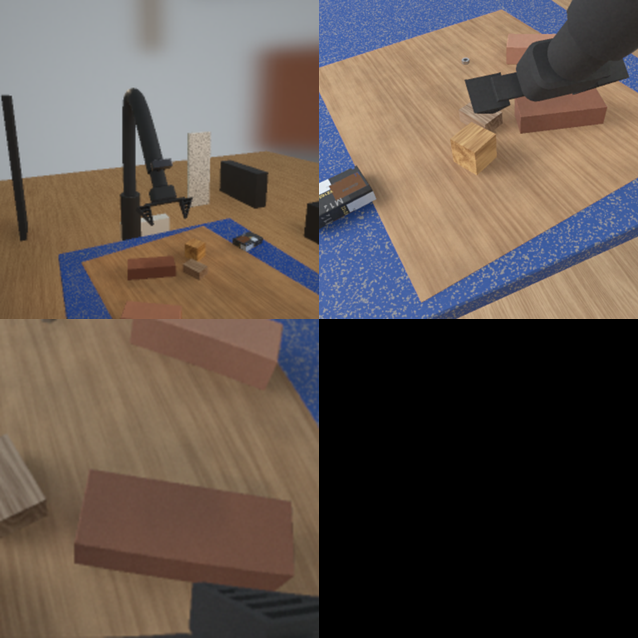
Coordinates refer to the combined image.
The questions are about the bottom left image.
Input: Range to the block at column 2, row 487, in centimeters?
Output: 24.6 centimeters, roughly.
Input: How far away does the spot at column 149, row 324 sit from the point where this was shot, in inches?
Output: Its depth is about 13.0 inches.
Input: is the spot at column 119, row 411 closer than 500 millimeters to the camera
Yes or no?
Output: Yes
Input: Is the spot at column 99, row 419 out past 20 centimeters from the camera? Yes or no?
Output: Yes
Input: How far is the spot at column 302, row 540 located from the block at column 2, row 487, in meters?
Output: approx 0.192 meters
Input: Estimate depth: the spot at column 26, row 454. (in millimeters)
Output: Estimated at 284 millimeters.
